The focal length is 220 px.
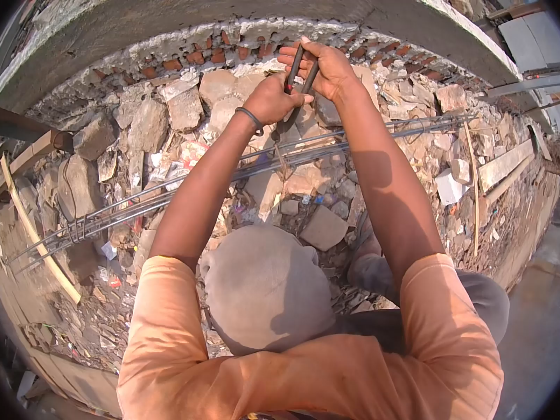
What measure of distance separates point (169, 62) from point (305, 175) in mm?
483

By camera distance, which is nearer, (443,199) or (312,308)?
(312,308)

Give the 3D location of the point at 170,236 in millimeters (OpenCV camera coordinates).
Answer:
(-144, 35, 255)

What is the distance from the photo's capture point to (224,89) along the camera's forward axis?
0.466 meters

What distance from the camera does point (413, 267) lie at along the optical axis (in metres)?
0.209

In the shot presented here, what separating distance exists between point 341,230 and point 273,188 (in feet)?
0.718

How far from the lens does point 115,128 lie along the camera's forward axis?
0.466m

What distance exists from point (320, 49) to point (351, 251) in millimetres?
536

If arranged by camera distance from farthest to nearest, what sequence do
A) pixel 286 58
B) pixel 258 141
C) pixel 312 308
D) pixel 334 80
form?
pixel 258 141 > pixel 286 58 > pixel 334 80 > pixel 312 308

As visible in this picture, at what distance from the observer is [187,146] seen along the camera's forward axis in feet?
1.704

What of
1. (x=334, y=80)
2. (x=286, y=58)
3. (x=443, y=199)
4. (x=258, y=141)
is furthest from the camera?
(x=443, y=199)

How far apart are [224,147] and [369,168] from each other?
20.1 centimetres

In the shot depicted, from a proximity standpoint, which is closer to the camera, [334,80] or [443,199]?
[334,80]

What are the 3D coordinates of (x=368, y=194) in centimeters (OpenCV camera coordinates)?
(12.5, -2.1, 28.4)

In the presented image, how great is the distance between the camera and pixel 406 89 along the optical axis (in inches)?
22.04

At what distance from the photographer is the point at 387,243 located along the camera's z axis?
266mm

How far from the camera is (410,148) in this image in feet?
1.945

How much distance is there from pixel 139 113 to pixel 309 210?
548mm

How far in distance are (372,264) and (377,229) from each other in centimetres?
21.5

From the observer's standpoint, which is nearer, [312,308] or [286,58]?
[312,308]

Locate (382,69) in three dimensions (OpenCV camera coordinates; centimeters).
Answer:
(33.9, -46.0, 53.3)

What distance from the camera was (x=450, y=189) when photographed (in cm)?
57.0

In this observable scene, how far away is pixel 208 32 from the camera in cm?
31.3
